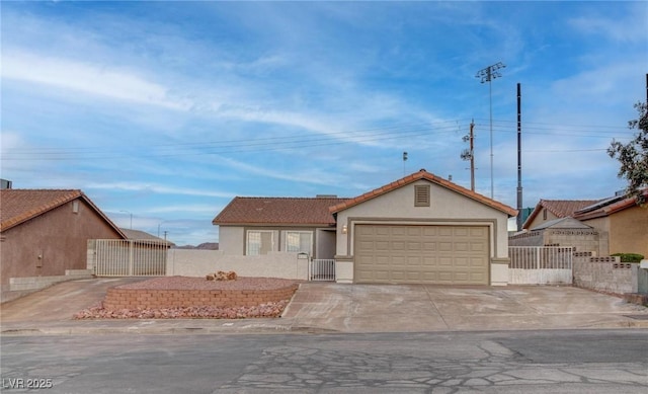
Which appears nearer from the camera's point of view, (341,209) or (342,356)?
(342,356)

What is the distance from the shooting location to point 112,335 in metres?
14.2

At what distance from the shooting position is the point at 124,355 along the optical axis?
10656 mm

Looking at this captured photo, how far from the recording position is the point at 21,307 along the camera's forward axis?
768 inches

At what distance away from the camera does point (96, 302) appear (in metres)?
19.5

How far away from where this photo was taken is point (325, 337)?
12.7m

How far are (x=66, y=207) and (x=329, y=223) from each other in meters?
12.2

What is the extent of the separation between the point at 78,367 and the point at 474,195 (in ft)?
55.7

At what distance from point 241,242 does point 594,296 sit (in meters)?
16.5

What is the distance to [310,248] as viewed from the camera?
2919 centimetres

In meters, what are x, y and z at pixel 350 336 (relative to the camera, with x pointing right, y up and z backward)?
(0.60, -3.13, -12.84)

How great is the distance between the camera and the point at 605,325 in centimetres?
1441

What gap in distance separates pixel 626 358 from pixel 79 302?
17.0 metres

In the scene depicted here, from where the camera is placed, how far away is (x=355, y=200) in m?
23.1

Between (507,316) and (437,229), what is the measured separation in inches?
289

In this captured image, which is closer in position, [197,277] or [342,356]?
[342,356]

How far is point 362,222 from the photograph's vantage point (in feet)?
76.1

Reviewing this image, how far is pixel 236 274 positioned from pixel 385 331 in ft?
30.9

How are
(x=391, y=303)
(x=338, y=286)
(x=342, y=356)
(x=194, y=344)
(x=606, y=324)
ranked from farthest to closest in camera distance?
1. (x=338, y=286)
2. (x=391, y=303)
3. (x=606, y=324)
4. (x=194, y=344)
5. (x=342, y=356)

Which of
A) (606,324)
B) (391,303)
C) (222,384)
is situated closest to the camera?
(222,384)

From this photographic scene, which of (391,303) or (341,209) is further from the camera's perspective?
(341,209)

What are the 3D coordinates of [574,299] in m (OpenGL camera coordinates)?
(8.22, -3.35, -18.78)

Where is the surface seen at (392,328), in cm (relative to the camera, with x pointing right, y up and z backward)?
(175, -338, -1469)
